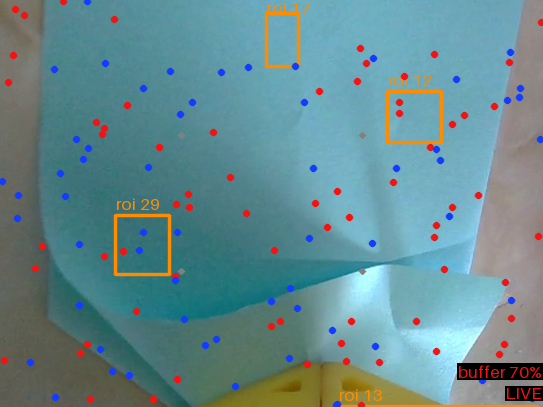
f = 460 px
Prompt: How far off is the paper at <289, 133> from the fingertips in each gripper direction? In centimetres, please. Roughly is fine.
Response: 1 cm to the left, 5 cm up and 1 cm forward

